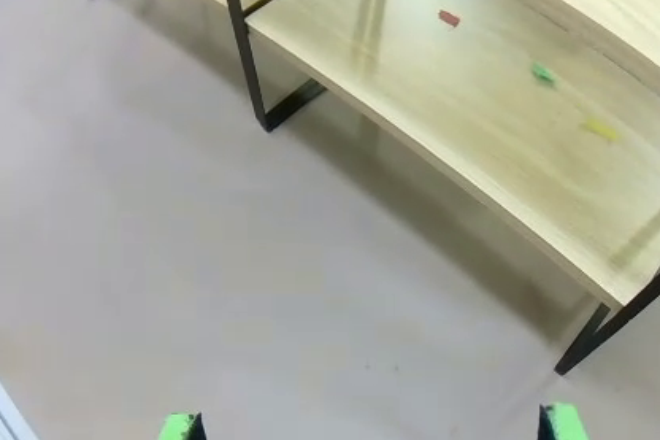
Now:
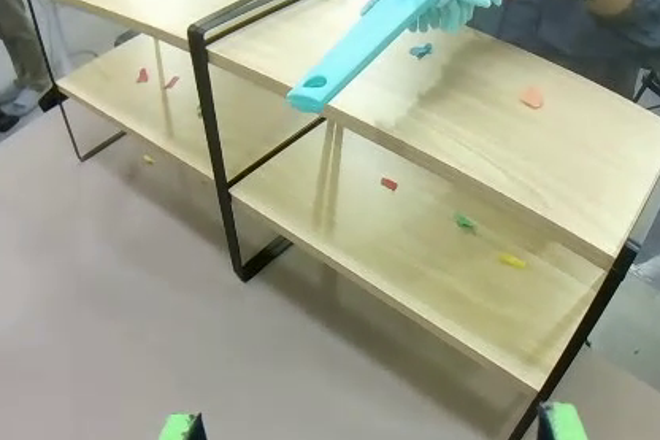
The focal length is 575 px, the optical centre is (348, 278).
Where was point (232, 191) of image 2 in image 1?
[250, 21]
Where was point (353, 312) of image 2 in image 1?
[395, 173]
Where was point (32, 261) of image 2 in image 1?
[29, 112]
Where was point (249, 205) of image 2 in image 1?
[272, 39]
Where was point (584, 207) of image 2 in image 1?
out of view
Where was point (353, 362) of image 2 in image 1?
[391, 235]
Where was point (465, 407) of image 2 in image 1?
[522, 300]
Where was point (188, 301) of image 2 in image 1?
[200, 153]
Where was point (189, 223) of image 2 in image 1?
[208, 62]
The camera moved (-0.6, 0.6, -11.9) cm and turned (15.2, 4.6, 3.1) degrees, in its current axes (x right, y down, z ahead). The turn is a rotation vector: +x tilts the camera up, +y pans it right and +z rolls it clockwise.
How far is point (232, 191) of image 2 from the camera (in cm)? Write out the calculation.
Match in image 1: (250, 21)
Lens distortion: too large to triangulate
Depth ≈ 62.3 cm
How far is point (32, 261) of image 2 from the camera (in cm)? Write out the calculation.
Match in image 1: (29, 112)
Lens distortion: too large to triangulate
Depth ≈ 76.2 cm
